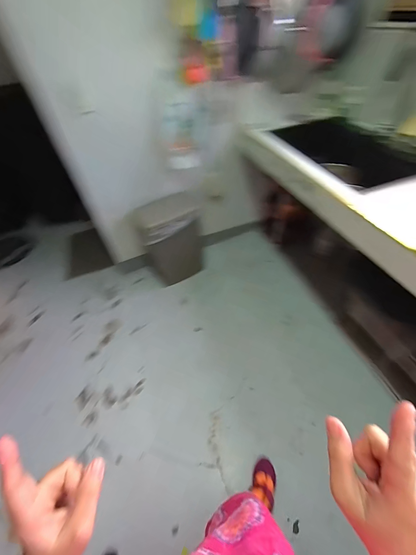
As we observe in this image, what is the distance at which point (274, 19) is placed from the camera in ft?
3.59

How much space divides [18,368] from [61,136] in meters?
1.31

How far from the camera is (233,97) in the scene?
4.343 feet

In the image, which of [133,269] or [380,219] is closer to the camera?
[380,219]

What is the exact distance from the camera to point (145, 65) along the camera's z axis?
1097 mm

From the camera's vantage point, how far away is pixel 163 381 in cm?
138.7

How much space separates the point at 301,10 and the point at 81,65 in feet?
3.10

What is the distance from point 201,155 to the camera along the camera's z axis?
1.48 metres

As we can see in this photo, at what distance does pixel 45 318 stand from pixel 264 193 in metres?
1.70

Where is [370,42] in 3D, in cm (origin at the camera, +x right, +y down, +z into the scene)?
(71.8, -104.0, 111.8)

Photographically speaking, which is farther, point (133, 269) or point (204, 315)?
point (133, 269)

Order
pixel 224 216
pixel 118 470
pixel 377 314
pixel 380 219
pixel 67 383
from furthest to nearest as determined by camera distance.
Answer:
pixel 224 216
pixel 67 383
pixel 377 314
pixel 118 470
pixel 380 219

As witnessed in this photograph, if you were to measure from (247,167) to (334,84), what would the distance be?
57.9 cm

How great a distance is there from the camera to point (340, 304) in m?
1.41

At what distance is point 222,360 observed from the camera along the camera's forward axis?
1520 millimetres

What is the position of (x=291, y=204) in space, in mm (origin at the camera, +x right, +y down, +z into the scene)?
(535, -470, 1615)

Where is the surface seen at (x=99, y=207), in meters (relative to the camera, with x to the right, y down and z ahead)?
(-0.615, -0.397, 1.431)

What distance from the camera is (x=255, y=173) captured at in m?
1.63

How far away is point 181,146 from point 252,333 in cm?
116.8

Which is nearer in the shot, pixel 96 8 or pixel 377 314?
pixel 96 8

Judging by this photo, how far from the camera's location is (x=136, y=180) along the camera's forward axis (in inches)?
54.96

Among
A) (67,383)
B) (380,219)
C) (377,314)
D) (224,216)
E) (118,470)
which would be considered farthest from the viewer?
(224,216)

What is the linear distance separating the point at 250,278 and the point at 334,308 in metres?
0.52
